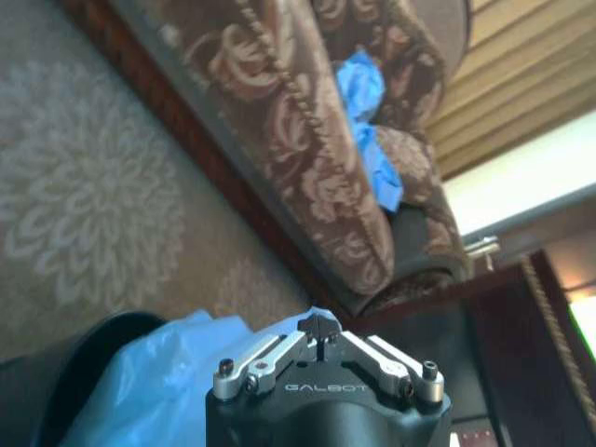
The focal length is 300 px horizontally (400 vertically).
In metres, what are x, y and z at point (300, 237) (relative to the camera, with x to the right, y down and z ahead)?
(-0.005, 0.030, 1.134)

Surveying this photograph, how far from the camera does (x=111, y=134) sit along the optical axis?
741 millimetres

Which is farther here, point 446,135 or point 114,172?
point 446,135

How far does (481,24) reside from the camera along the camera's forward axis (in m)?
2.28

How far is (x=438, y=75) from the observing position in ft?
5.02

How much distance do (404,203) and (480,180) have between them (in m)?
1.78

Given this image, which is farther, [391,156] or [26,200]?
[391,156]

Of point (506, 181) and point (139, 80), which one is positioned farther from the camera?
point (506, 181)

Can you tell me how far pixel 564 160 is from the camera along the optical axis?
2.22 meters

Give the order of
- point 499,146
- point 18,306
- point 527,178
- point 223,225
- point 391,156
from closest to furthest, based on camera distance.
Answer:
point 18,306, point 223,225, point 391,156, point 527,178, point 499,146

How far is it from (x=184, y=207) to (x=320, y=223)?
1.353ft

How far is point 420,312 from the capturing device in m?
0.70

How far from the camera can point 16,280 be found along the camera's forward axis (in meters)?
0.51

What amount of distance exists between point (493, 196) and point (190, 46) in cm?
262.1

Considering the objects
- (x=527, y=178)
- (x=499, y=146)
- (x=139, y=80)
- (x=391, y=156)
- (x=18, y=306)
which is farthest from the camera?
(x=499, y=146)

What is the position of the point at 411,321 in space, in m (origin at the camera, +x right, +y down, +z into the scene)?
(0.255, 0.166, 0.707)

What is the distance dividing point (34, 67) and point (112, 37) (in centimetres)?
15.4

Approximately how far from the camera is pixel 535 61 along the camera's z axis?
244.0cm

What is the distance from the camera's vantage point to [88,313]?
1.967ft

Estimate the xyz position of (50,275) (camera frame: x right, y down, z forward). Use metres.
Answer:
(-0.464, 0.067, 0.557)

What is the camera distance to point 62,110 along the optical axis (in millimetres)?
651

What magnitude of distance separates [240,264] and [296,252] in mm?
223

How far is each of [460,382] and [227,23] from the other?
710mm
